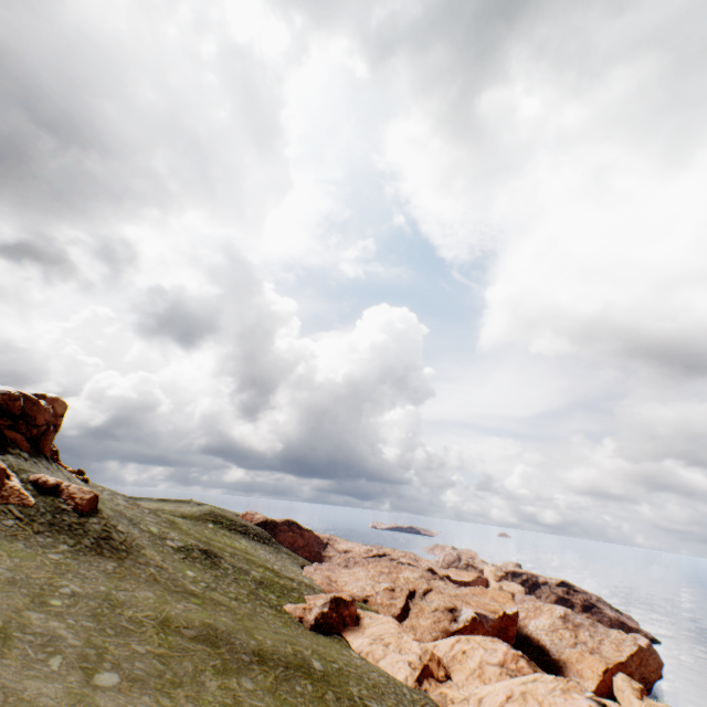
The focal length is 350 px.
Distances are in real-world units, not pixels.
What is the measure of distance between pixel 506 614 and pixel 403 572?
2645 cm

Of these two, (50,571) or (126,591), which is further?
(126,591)

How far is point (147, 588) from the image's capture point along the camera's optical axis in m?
24.1

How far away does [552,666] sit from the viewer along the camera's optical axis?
59188mm

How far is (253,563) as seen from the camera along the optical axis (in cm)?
4928

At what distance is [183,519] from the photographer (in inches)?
2437

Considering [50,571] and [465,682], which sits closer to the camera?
[50,571]

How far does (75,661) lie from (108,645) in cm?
271

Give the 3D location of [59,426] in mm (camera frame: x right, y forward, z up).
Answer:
(-36956, 44375, -9222)

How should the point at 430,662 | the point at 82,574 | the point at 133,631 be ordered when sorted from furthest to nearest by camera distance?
the point at 430,662 → the point at 82,574 → the point at 133,631

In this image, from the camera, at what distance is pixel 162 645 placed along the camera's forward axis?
1819 cm

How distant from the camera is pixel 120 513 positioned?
33.9 metres

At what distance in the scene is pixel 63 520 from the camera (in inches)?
1027

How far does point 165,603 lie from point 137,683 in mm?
10043

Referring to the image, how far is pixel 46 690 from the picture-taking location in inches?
395

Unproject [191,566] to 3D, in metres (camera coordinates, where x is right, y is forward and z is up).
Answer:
(-15.45, 33.75, -20.30)

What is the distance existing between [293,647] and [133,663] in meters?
12.7

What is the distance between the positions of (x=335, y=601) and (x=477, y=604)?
3399 centimetres

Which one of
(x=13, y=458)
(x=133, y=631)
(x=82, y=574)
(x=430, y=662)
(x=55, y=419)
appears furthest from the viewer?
(x=55, y=419)

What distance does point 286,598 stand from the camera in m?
41.1

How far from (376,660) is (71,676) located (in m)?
29.4

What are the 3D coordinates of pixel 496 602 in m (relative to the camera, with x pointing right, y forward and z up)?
(25.22, 62.31, -43.91)
